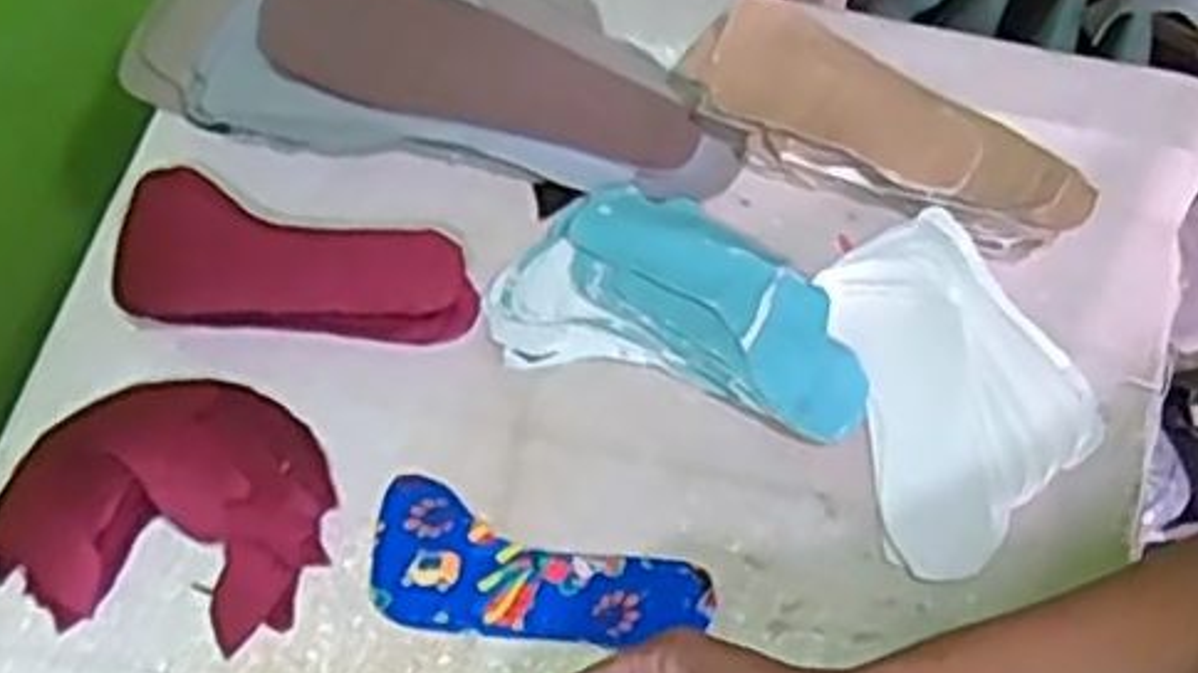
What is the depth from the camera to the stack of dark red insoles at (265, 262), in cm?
79.5
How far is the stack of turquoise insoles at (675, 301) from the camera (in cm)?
80.7
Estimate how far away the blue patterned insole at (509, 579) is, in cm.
75.4
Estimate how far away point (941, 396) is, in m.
0.79
